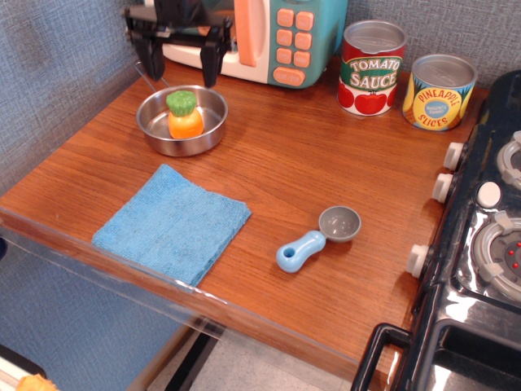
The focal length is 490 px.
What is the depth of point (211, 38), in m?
0.439
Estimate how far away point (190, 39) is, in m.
0.447
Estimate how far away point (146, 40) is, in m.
0.447
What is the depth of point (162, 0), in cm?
41.6
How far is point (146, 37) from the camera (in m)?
0.448
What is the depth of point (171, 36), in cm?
44.9
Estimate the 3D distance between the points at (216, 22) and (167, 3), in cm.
4.4
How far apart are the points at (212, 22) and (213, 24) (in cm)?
0.3
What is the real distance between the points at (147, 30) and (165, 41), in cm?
2.0
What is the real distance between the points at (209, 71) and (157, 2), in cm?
7.4
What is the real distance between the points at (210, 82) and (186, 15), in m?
0.067
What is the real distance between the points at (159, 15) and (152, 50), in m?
0.043
